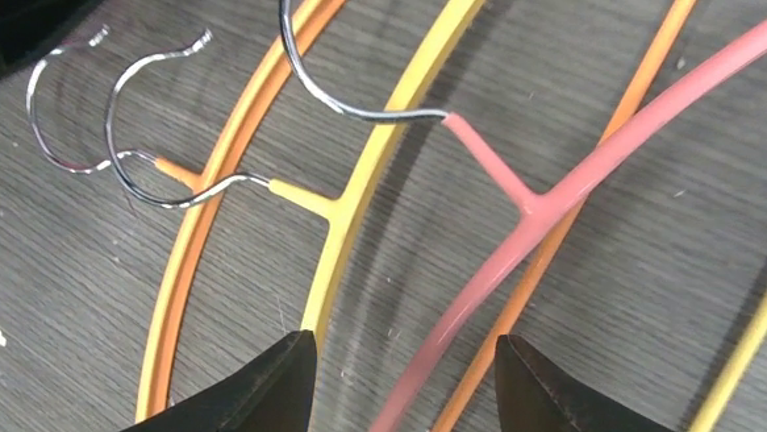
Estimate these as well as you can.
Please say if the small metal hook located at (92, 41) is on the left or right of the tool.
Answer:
Left.
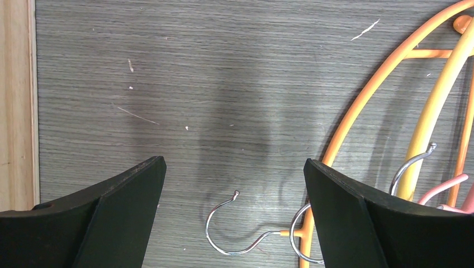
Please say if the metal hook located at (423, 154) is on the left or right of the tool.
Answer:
Right.
